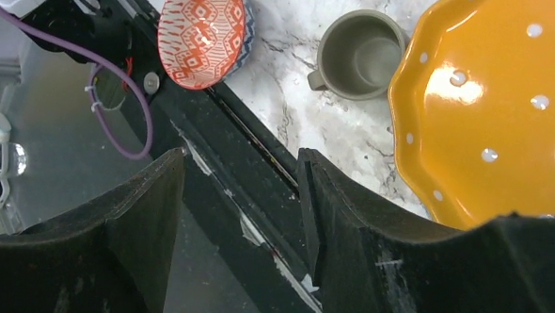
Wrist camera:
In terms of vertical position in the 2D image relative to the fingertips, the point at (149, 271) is further down.
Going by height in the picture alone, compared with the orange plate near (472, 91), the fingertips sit lower.
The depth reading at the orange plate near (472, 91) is 22.8 cm.
